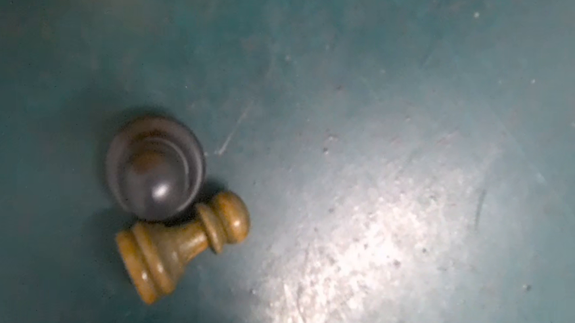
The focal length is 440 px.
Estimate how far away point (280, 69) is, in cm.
9.8
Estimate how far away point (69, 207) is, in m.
0.09
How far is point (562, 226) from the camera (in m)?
0.12
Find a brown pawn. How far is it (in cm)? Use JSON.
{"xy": [154, 247], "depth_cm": 8.6}
